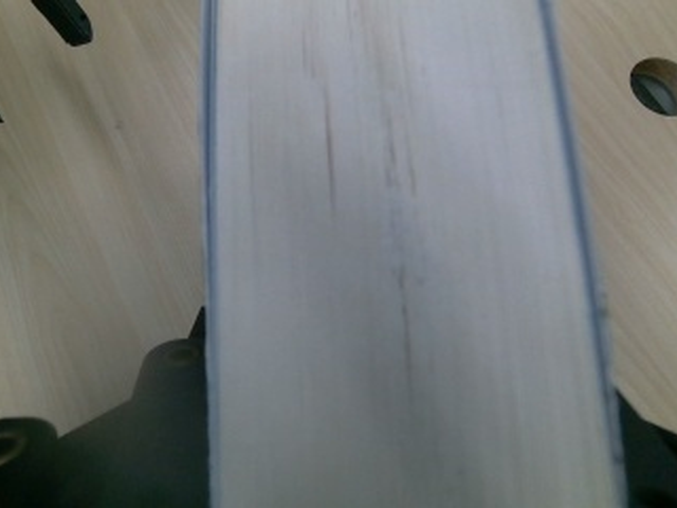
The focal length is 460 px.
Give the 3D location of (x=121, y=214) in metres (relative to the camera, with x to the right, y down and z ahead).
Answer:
(-0.138, -0.025, 0.281)

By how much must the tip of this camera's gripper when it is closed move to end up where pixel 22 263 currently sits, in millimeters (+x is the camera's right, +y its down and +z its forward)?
(-193, -1, 153)

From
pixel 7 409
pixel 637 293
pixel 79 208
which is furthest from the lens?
pixel 637 293

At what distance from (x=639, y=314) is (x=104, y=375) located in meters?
0.331

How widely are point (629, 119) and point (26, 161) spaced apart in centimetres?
42.0

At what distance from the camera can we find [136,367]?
25.9 cm

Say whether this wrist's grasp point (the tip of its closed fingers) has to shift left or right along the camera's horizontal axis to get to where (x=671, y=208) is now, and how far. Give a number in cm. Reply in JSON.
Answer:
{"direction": "right", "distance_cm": 22.7}

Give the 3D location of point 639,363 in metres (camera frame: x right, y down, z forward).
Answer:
(0.185, 0.067, 0.298)

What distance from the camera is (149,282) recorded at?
0.272 meters

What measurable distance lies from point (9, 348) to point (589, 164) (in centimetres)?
39.2

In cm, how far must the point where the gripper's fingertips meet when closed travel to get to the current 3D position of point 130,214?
21.7

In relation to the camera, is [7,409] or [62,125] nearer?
[7,409]

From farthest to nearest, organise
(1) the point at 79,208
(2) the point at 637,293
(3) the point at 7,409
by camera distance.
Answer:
(2) the point at 637,293
(1) the point at 79,208
(3) the point at 7,409

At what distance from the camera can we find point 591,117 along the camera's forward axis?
34.5cm

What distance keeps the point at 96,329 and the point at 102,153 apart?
0.379 feet

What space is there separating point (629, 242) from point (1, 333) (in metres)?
0.400

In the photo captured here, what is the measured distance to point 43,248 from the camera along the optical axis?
269 millimetres

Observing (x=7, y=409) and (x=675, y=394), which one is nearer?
(x=7, y=409)

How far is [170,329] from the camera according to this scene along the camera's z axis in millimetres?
267

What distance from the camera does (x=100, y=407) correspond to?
25.0 cm

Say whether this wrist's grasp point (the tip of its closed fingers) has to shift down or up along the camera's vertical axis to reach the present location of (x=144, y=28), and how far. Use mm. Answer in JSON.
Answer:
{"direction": "up", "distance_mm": 170}

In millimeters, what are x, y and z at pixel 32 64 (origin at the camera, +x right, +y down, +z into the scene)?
(-214, -133, 302)

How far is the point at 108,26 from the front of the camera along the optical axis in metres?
0.317

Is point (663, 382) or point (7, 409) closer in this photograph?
point (7, 409)

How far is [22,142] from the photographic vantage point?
0.286 meters

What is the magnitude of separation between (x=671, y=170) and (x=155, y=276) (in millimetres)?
359

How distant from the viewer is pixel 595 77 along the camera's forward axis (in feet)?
1.168
